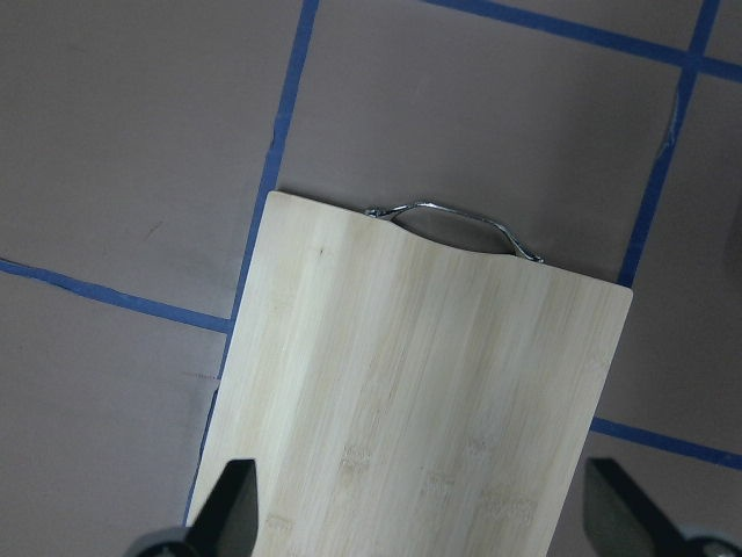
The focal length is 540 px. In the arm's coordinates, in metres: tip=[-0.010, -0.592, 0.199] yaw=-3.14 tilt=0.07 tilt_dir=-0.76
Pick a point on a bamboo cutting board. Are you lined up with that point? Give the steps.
Bamboo cutting board: at (429, 383)
Spot straight below the gripper: (409, 349)
Offset right in the picture ≈ 0.013 m
Offset up in the picture ≈ -0.022 m
Picture right, in the arm's axes = (cos(yaw), sin(yaw)) = (cos(-3.14), sin(-3.14)) = (-1.000, -0.002)
Picture up, in the arm's axes = (-sin(yaw), cos(yaw)) = (0.002, -1.000)
Move = offset right · picture right + offset up · picture up = 0.013 · (-1.000, -0.002) + (-0.022) · (0.002, -1.000) = (-0.013, 0.022) m
New position = tip + move = (-0.010, -0.592) + (-0.013, 0.022) = (-0.023, -0.570) m
Distance to move = √((-0.013)² + 0.022²) = 0.026 m
Lined up (within 0.02 m)? 0.026 ≥ 0.02, so no
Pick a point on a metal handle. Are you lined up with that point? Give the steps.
Metal handle: at (473, 216)
Spot straight below the gripper: (409, 349)
Offset right in the picture ≈ 0.043 m
Offset up in the picture ≈ 0.086 m
Picture right, in the arm's axes = (cos(yaw), sin(yaw)) = (cos(-3.14), sin(-3.14)) = (-1.000, -0.002)
Picture up, in the arm's axes = (-sin(yaw), cos(yaw)) = (0.002, -1.000)
Move = offset right · picture right + offset up · picture up = 0.043 · (-1.000, -0.002) + 0.086 · (0.002, -1.000) = (-0.043, -0.086) m
New position = tip + move = (-0.010, -0.592) + (-0.043, -0.086) = (-0.053, -0.678) m
Distance to move = √((-0.043)² + (-0.086)²) = 0.096 m
Lined up (within 0.02 m)? 0.096 ≥ 0.02, so no
